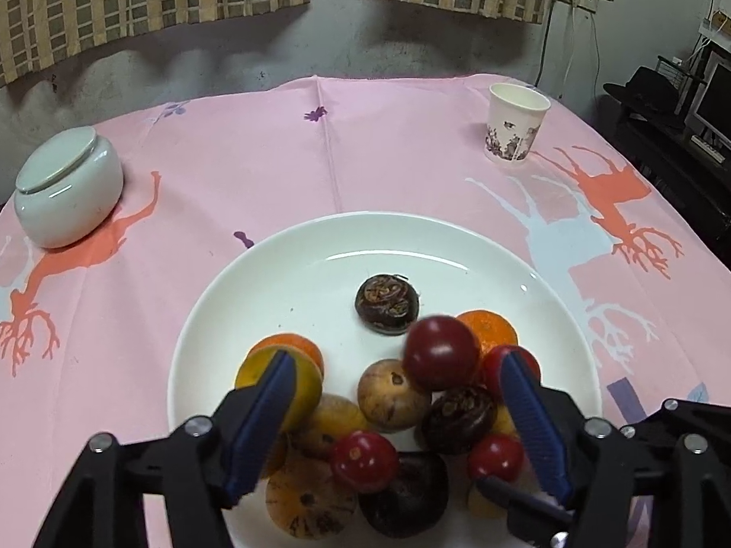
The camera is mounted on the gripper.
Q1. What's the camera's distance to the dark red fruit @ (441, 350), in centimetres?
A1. 16.7 centimetres, roughly.

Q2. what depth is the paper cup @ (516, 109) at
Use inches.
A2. Somewhere near 13.7 inches.

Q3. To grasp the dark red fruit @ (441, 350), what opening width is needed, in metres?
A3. 0.037 metres

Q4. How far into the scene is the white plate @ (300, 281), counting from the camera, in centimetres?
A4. Depth: 25.0 centimetres.

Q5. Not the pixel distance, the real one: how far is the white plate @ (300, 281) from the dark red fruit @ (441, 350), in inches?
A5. Roughly 4.9 inches in a straight line.

